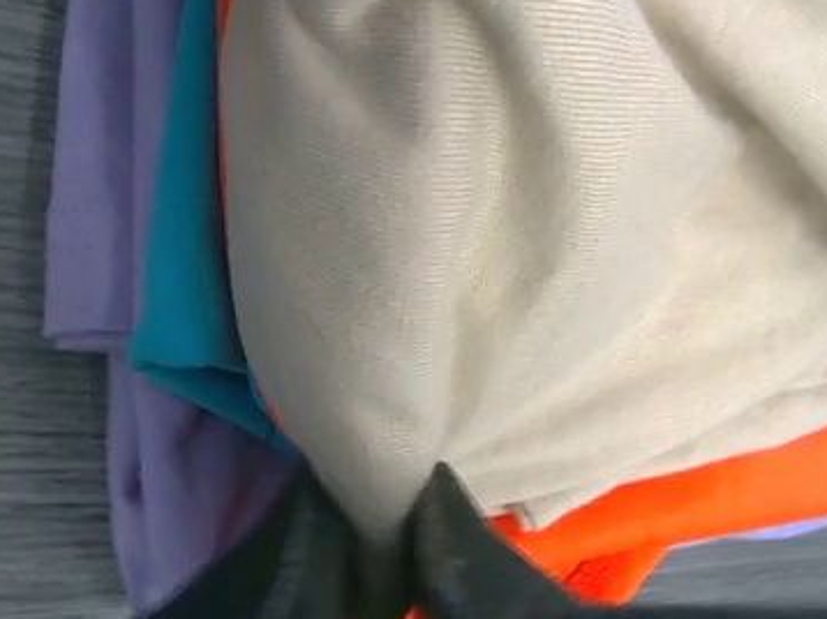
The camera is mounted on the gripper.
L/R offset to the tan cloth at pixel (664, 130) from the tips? Right 3.9cm
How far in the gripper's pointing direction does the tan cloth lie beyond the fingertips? ~2.0cm
